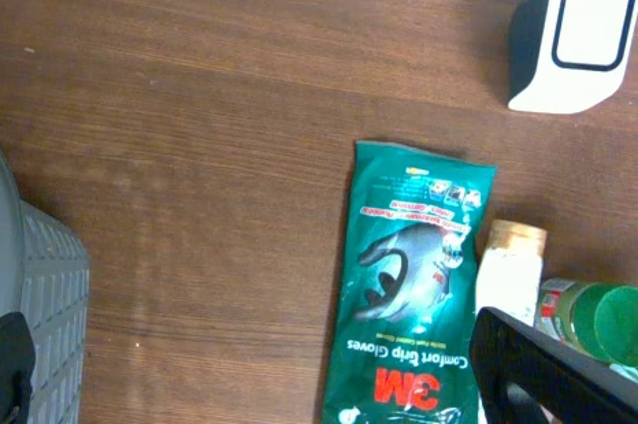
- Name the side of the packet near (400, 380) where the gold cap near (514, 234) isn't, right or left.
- Left.
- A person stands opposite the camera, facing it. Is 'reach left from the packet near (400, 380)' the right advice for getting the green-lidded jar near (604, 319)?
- Yes.
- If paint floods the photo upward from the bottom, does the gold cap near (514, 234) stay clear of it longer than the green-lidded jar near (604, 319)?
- Yes.
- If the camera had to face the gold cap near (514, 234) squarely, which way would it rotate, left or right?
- Right.
